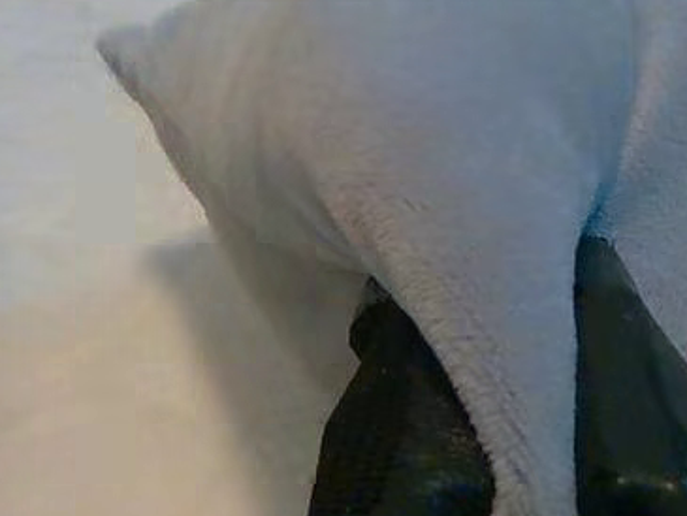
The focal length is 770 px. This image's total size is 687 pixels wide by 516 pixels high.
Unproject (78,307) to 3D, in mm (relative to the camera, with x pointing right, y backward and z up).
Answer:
(-134, -415, -25)

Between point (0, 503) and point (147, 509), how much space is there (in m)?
0.060

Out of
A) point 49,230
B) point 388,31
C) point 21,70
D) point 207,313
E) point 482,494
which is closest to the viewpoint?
point 482,494

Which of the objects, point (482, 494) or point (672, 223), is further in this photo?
point (672, 223)

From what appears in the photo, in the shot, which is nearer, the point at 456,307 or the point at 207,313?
the point at 456,307

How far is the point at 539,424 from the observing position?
0.060 m

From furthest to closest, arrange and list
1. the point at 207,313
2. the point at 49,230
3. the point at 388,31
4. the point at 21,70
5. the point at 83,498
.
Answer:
the point at 21,70 → the point at 49,230 → the point at 207,313 → the point at 83,498 → the point at 388,31

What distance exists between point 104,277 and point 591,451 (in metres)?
0.400

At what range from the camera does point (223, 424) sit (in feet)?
1.145

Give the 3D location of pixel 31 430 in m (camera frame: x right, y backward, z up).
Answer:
(-0.134, -0.358, -0.074)

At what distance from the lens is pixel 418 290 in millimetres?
65

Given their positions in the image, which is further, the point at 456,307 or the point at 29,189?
the point at 29,189

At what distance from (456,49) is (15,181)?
0.478 meters

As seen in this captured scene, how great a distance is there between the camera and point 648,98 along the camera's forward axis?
0.103 meters

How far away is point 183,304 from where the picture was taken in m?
0.409

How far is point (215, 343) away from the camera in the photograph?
384 millimetres

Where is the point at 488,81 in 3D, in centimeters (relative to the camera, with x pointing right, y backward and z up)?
(1.6, -8.2, 1.9)

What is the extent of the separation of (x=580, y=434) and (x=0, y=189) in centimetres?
50.3

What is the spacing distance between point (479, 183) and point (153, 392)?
319mm

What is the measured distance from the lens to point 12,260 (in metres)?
0.449

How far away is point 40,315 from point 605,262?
385mm

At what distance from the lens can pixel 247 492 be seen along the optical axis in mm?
323

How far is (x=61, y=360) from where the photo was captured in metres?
0.388
